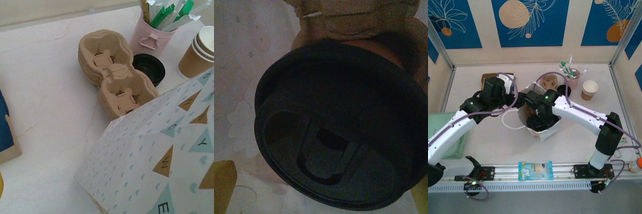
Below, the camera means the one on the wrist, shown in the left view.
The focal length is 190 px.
<question>How far is it from the surface at (38, 126) over to the surface at (18, 52)?
[1] 21 cm
[2] 9 cm
[3] 45 cm</question>
<answer>1</answer>
<question>Okay, the surface at (184, 74) versus the surface at (38, 126): which one's closer to the camera?
[1] the surface at (184, 74)
[2] the surface at (38, 126)</question>
<answer>2</answer>
<question>What distance is the surface at (198, 42) from the camera at?
[1] 25 cm
[2] 44 cm
[3] 78 cm</question>
<answer>2</answer>
<question>Guess how far the surface at (127, 65) is from the lens.
[1] 165 cm
[2] 81 cm
[3] 20 cm
[4] 40 cm</question>
<answer>4</answer>
<question>Which is the more faraway one, the surface at (172, 15) or the surface at (18, 52)?
[1] the surface at (172, 15)
[2] the surface at (18, 52)</question>
<answer>2</answer>
<question>How far back from the lens is the surface at (44, 86)?
[1] 42 cm
[2] 90 cm</question>
<answer>1</answer>
